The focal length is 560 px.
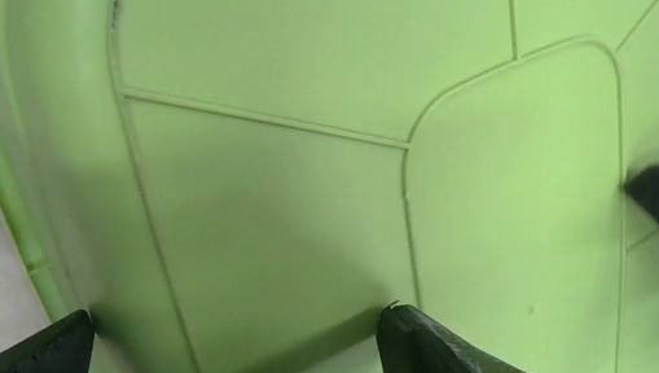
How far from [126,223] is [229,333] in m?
0.035

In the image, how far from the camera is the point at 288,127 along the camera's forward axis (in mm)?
120

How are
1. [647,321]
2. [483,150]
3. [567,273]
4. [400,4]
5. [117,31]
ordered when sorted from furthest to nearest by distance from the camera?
[647,321] → [567,273] → [483,150] → [400,4] → [117,31]

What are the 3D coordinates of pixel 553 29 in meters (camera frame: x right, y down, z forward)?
(0.059, -0.042, 0.157)

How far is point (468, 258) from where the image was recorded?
0.524 ft

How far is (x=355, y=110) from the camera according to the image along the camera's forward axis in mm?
129

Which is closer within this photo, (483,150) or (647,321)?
(483,150)

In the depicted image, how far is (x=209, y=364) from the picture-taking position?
0.121 m

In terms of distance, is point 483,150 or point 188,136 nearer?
point 188,136

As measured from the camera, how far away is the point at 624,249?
0.657ft

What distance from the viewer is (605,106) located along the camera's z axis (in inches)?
6.97

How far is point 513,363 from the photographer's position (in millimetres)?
181

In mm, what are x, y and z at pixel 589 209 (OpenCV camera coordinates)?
(82, 8, 185)

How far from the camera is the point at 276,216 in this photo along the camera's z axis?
0.123 meters

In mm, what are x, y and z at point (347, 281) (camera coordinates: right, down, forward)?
(4, 24, 138)

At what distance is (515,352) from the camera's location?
181 mm

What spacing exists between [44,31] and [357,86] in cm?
6.5

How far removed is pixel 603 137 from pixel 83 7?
15.3 centimetres

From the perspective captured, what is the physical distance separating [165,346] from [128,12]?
0.226 ft

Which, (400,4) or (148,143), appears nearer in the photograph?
(148,143)

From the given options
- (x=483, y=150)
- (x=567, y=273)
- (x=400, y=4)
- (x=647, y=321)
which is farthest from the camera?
(x=647, y=321)

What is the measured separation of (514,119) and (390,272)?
0.054 m

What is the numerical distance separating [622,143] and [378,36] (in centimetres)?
10.2
